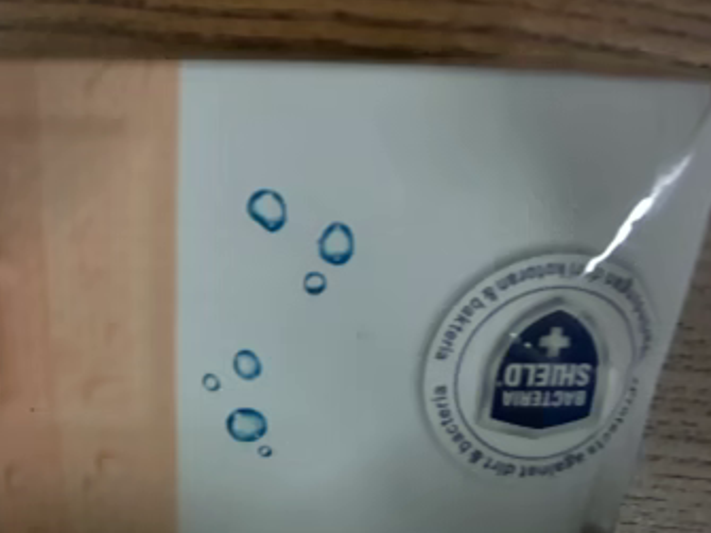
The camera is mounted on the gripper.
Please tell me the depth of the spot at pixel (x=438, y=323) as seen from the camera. 6.7 centimetres
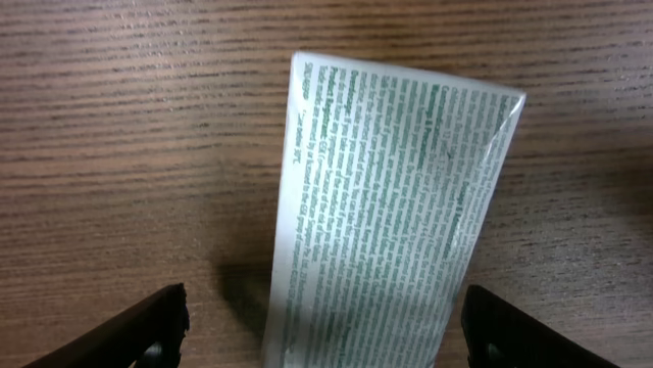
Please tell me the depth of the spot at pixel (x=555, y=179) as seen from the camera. 10.4 centimetres
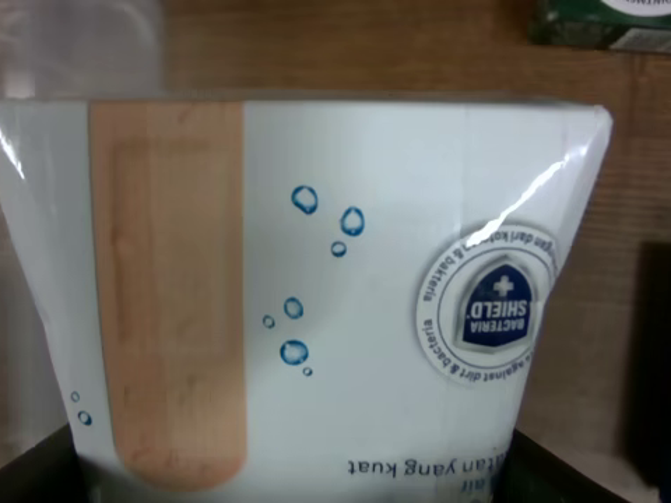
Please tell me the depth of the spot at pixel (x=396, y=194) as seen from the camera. 6.4 centimetres
